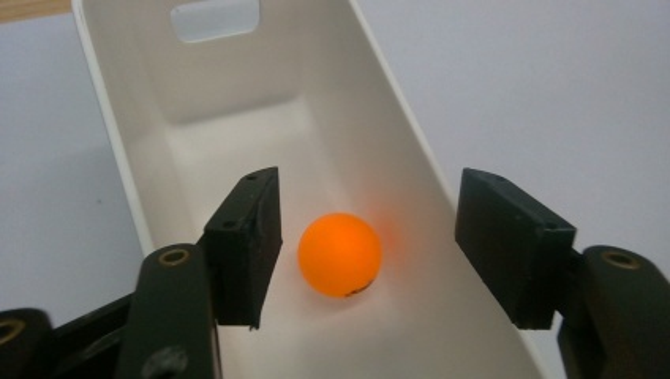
(1) farther from camera: the white plastic bin at [119, 158] than the spot at [209, 92]?
Solution: No.
(2) farther from camera: the spot at [416, 316] than the spot at [293, 127]?
Solution: No.
(3) farther from camera: the spot at [332, 153] than the spot at [359, 239]?
Solution: Yes.
(4) farther from camera: the spot at [443, 264] than the spot at [78, 111]?
Solution: No.
(5) Say how far the white plastic bin at [119, 158] is from the spot at [443, 264]. Give it in cm.
Solution: About 12.0 cm.
(6) Measure the spot at [293, 127] to the spot at [209, 92], straight line. Give it in cm.
Solution: About 5.4 cm.
